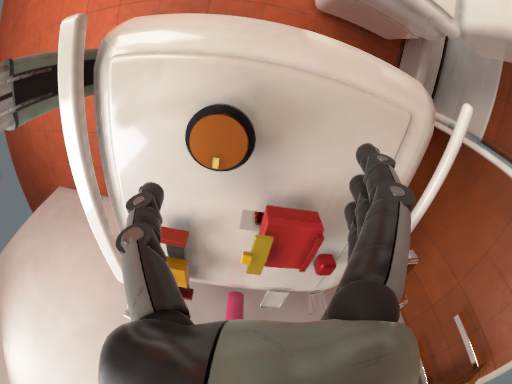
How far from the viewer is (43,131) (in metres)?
1.150

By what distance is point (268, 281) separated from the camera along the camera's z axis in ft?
2.242

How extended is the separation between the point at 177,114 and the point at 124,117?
127 millimetres

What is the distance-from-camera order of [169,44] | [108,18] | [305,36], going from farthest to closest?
1. [108,18]
2. [305,36]
3. [169,44]

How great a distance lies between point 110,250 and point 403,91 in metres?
0.959

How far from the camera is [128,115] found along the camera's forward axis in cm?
35.6

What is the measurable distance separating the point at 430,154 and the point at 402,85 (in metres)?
1.217

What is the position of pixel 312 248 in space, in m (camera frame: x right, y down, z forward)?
(0.118, 0.118, 0.409)

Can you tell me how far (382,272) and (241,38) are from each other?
0.407 metres

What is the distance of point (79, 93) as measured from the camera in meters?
0.296

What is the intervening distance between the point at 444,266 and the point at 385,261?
58.84 inches

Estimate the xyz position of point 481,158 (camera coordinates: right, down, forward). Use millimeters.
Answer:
(1321, -196, 668)

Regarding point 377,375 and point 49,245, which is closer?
point 377,375

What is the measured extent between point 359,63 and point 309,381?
478 mm

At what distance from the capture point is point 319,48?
323 millimetres

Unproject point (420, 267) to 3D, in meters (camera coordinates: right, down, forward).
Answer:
(1.168, 0.536, 1.065)

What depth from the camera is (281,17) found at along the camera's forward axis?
0.884 metres

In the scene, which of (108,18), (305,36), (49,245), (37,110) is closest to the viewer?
(305,36)

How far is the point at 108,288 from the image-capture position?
93.3cm

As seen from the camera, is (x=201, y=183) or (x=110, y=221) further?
(x=110, y=221)

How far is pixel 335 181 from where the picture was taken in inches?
17.87

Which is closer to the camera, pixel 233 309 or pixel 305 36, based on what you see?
pixel 305 36

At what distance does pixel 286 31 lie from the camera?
1.056ft
